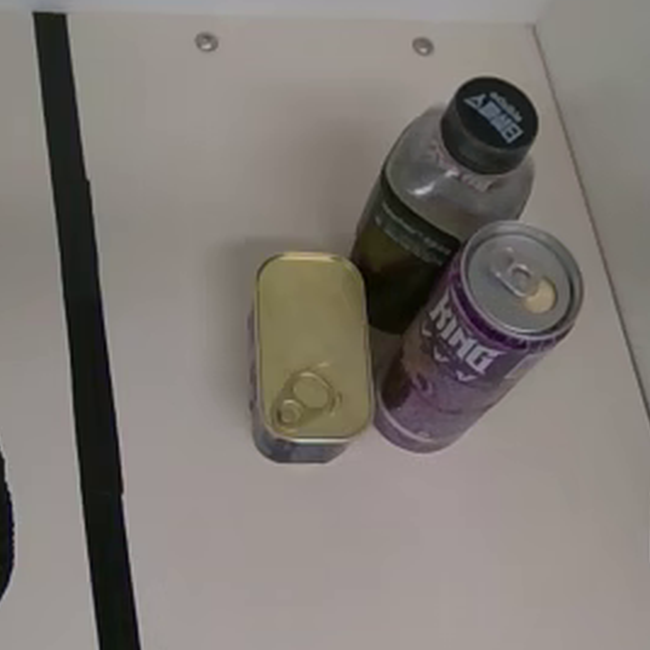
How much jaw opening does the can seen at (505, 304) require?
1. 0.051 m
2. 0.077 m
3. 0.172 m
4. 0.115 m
1
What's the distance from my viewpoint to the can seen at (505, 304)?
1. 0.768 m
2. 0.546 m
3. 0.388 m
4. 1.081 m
3
